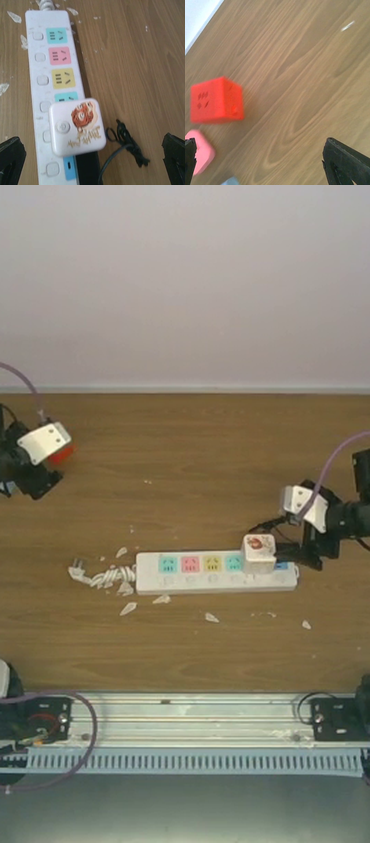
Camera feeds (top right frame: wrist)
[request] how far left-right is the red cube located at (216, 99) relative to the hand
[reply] Left 5.7 cm
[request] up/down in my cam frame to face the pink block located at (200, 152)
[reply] Down
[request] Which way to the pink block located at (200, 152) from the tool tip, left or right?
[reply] Left
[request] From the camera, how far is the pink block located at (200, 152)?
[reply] About 24.9 cm
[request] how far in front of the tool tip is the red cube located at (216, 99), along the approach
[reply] About 11.1 cm
